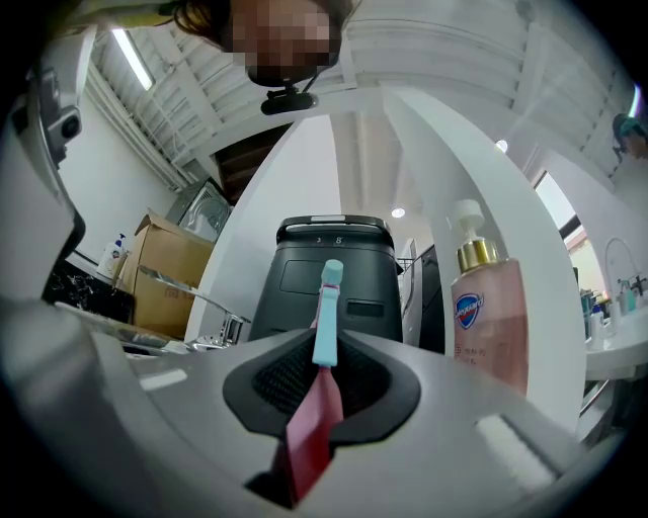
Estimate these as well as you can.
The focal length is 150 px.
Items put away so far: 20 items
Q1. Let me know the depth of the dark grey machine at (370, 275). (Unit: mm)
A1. 498 millimeters from the camera.

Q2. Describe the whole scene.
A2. A gripper with black pads holds a pink and light blue object in a white room with a beamed ceiling. A dark grey appliance stands ahead, with a pink pump bottle to its right and a cardboard box to its left. A person with a blurred face is partly visible at the top, and a white sink is at the far right.

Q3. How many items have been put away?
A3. So far, 20 items have been put away.

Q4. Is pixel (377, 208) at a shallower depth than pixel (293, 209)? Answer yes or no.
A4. No

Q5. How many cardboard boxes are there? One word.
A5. One

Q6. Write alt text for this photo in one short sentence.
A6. A wide-angle view of a gripper holding a pink and light blue object in front of a dark grey appliance.

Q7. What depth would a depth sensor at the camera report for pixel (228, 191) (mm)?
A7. It's roughly 2017 millimeters from the lens.

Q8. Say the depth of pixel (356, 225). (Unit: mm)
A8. 550 millimeters from the camera.

